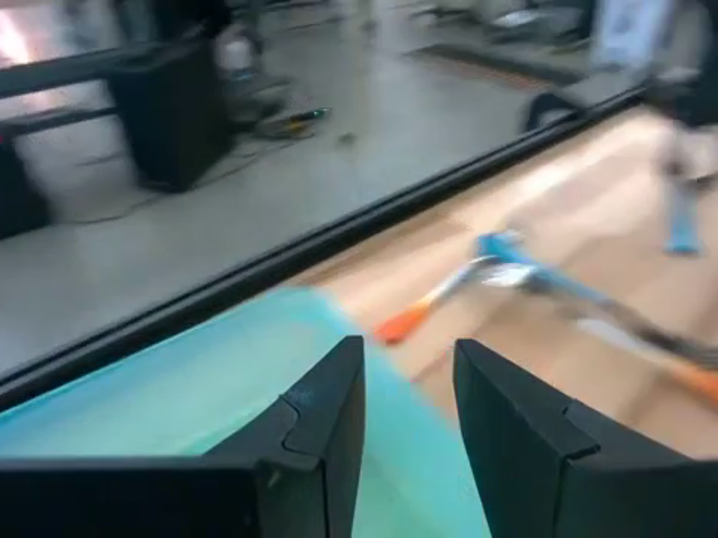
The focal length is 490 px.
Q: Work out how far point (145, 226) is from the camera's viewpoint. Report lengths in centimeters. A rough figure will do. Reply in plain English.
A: Around 210 cm.
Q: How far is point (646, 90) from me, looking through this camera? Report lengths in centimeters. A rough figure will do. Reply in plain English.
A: Depth: 62 cm.
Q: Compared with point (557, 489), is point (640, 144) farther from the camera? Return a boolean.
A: true
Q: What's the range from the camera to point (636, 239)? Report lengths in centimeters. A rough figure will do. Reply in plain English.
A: 39 cm or so.
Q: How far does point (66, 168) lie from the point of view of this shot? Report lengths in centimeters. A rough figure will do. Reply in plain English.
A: The camera is 261 cm from point (66, 168).
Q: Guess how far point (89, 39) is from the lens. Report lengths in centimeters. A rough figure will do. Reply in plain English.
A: Its depth is about 255 cm.
